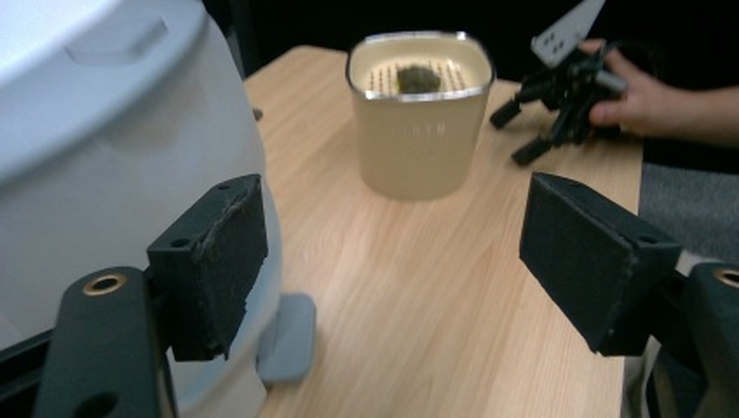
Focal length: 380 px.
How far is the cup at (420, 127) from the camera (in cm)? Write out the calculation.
Real size ~ 19.0 cm
Edges: (420, 32), (420, 199)
Size in pixels = 199 - 32 = 167 px
Depth = focal length * real size / size in pixels = 380 * 19.0 / 167 = 43.2 cm
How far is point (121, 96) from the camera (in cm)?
11.0
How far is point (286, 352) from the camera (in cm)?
27.5
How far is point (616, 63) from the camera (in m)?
0.410
